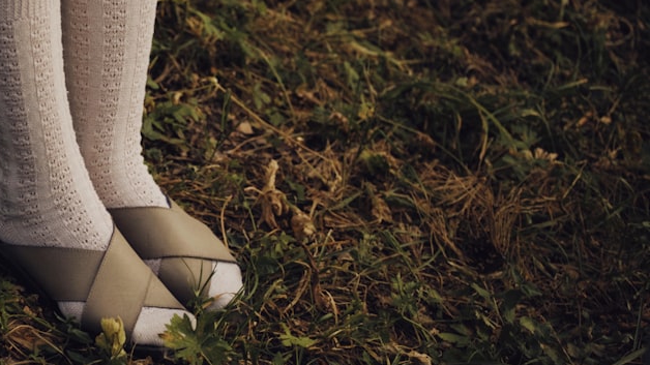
Question: Of the knitted sock seen at (22, 74) and the dead leaf seen at (270, 196), which has the smaller depth?
Answer: The knitted sock

